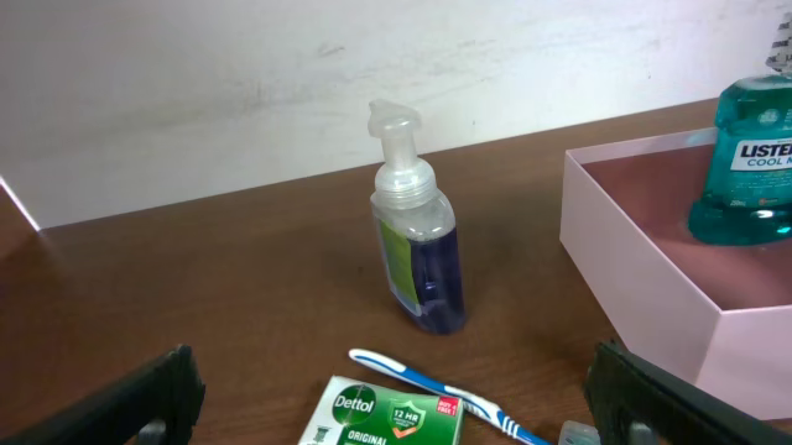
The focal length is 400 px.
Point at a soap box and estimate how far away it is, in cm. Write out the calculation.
Pixel: (366, 414)
Edges: (314, 410), (463, 410)
Span in pixels = 463 - 314 = 149 px
Real span ≈ 8.9 cm
Depth = focal length · real span / span in pixels = 400 · 8.9 / 149 = 23.9 cm
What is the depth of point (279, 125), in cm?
58.7
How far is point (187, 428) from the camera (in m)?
0.090
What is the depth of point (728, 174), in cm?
31.4
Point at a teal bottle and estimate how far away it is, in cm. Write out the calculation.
Pixel: (740, 215)
Edges: (740, 80), (740, 244)
Span in pixels = 244 - 80 = 164 px
Real span ≈ 13.3 cm
Depth = focal length · real span / span in pixels = 400 · 13.3 / 164 = 32.4 cm
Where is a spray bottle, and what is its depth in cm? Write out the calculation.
Pixel: (411, 205)
Edges: (377, 223), (452, 208)
Span in pixels = √((452 - 377)² + (223 - 208)²) = 76 px
Real span ≈ 5.2 cm
Depth = focal length · real span / span in pixels = 400 · 5.2 / 76 = 27.4 cm
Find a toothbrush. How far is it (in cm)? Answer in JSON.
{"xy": [369, 359], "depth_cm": 29.6}
